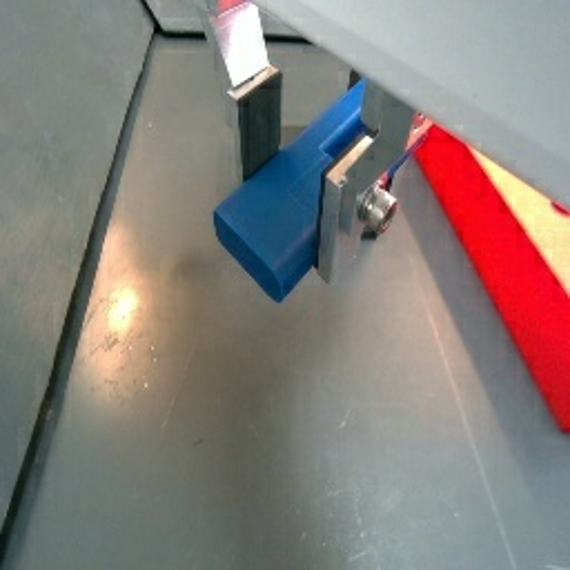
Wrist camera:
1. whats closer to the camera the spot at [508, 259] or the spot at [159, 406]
The spot at [159, 406]
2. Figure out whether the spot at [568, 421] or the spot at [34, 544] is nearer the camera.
The spot at [34, 544]
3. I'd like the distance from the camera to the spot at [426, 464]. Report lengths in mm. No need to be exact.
Approx. 197 mm
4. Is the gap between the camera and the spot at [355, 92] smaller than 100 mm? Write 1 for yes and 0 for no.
0
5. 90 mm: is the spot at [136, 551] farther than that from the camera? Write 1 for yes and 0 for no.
1
